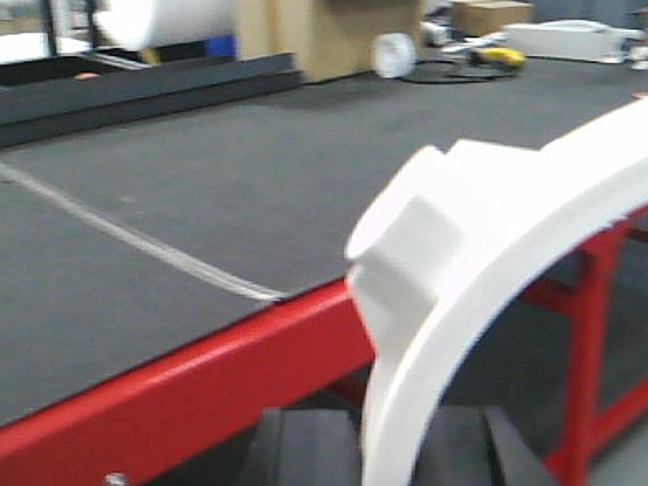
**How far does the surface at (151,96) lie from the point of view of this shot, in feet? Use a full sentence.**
Along the camera's viewing axis, the surface at (151,96) is 5.4 feet out.

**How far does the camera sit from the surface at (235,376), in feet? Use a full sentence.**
The distance between the camera and the surface at (235,376) comes out to 2.7 feet.

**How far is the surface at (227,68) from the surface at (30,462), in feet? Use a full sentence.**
The vector from the surface at (227,68) to the surface at (30,462) has a length of 3.8 feet.

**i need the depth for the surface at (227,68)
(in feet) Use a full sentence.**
The surface at (227,68) appears at a camera distance of 5.6 feet.

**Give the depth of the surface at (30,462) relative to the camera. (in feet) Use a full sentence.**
The scene depth at the surface at (30,462) is 2.2 feet.

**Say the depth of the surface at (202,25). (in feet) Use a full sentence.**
The surface at (202,25) has a depth from the camera of 7.0 feet.

